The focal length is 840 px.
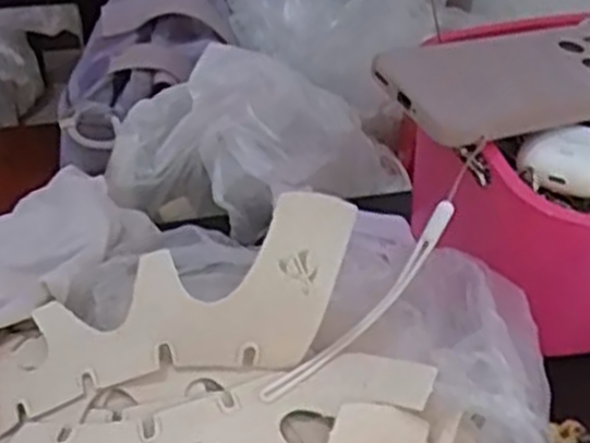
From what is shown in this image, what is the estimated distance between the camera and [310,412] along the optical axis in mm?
383

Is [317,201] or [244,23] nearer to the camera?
[317,201]

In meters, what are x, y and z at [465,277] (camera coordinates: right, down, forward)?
(0.076, 0.025, 0.376)

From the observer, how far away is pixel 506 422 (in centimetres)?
33.3

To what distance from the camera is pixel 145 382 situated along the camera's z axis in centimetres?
38.9

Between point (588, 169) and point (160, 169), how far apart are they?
0.882 feet

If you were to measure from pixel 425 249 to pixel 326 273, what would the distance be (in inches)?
2.15

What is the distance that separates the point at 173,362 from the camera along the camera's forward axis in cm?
39.2

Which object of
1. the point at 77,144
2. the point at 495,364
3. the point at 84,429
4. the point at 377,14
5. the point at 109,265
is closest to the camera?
the point at 495,364

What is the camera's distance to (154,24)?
2.424 ft

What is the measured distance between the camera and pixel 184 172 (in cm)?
56.2

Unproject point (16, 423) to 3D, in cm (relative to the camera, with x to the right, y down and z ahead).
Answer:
(-13.0, 9.4, 38.9)

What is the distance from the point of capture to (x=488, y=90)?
0.431m

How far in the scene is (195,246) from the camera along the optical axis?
1.373 ft

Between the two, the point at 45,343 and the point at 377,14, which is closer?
the point at 45,343

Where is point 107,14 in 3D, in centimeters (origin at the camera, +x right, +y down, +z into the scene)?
(-17.0, -18.7, 76.2)

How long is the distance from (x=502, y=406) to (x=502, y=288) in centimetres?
9.5

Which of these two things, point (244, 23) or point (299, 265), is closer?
point (299, 265)

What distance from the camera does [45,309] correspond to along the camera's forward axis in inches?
16.34

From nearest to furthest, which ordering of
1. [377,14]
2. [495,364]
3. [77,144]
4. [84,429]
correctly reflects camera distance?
[495,364] < [84,429] < [77,144] < [377,14]

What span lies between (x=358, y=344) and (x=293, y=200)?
77 millimetres

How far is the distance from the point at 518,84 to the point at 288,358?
0.612 ft

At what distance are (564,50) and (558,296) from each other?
0.448ft
